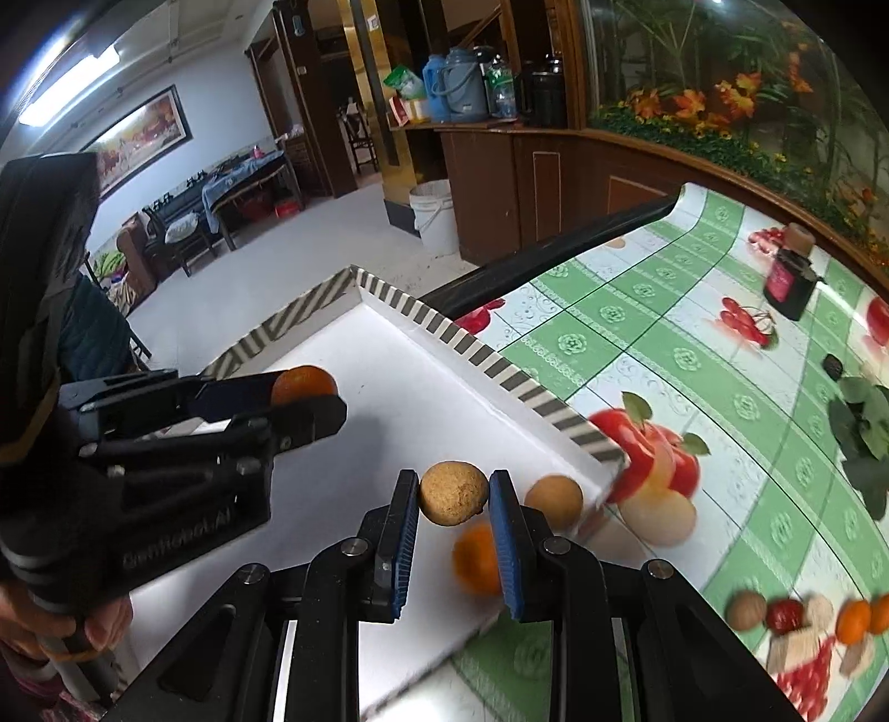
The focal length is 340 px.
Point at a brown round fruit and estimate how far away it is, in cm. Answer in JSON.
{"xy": [452, 487], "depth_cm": 11.1}
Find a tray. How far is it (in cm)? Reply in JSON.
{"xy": [427, 394], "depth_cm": 20.6}
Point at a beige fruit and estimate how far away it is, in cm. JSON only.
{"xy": [662, 517], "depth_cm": 14.5}
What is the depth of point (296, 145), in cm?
267.2
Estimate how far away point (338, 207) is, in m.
2.77
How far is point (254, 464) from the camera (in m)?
0.09
